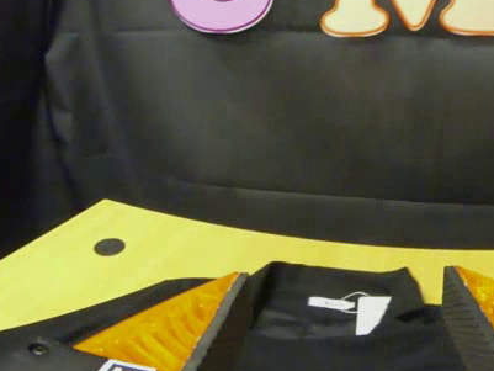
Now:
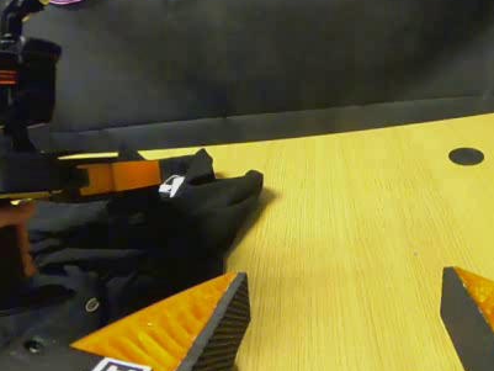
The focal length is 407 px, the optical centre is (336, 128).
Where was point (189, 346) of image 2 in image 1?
on the gripper
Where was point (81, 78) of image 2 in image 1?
[214, 123]
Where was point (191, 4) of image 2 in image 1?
[376, 65]
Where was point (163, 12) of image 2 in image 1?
[337, 68]
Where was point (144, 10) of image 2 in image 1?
[314, 61]
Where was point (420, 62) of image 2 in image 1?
out of view
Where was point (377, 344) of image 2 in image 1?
out of view
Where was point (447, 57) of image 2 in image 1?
out of view
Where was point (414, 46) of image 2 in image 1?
out of view
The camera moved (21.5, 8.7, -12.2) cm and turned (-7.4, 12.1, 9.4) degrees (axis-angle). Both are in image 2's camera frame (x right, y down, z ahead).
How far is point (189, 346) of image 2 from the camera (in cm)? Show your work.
Match in image 1: it moves with the camera, so can't triangulate
Depth by eye ≈ 9.0 cm
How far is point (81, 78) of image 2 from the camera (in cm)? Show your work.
Match in image 1: (214, 123)
Lens distortion: too large to triangulate
Depth by eye ≈ 85.9 cm
